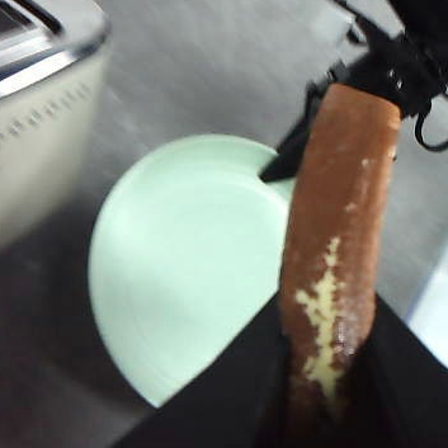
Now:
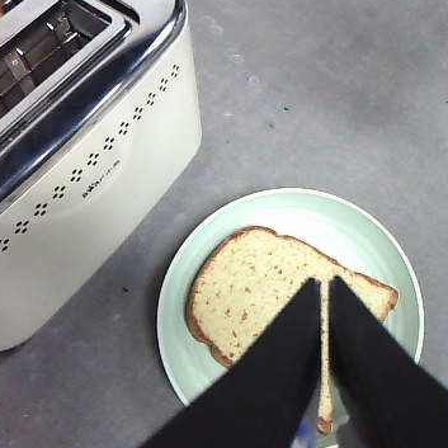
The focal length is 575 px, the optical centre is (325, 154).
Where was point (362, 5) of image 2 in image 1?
[259, 109]
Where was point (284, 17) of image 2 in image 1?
[185, 103]
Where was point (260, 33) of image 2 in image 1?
[159, 112]
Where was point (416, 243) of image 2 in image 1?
hidden
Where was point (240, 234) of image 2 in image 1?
hidden
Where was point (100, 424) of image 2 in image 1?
out of view
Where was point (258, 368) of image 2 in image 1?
on the gripper
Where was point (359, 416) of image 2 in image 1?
on the gripper
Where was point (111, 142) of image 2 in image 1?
out of view
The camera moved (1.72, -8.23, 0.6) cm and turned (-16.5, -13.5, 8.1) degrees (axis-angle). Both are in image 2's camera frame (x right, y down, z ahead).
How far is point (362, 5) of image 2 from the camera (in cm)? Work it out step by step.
Match in image 1: (259, 109)
Lens distortion: small
Without the rotation = (259, 109) rotated by (16.5, 13.5, -8.1) degrees = (377, -66)
Shift in y = -66 − 5 = -71 px
Pixels from centre = -66 − 154 = -220 px
Depth = (focal length × move down − pixels from centre × move ahead) ÷ shift = (575 × (-8.23) − (-220) × 0.6) ÷ (-71) = (-4732.25 − (-132)) ÷ (-71) = -4600.25 ÷ (-71) = 64.8 cm
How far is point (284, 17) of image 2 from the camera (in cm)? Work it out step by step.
Match in image 1: (185, 103)
Lens distortion: small
Without the rotation = (185, 103) rotated by (16.5, 13.5, -8.1) degrees = (301, -57)
Shift in y = -57 − 17 = -74 px
Pixels from centre = -57 − 154 = -211 px
Depth = (focal length × move down − pixels from centre × move ahead) ÷ shift = (575 × (-8.23) − (-211) × 0.6) ÷ (-74) = (-4732.25 − (-126.6)) ÷ (-74) = -4605.65 ÷ (-74) = 62.2 cm
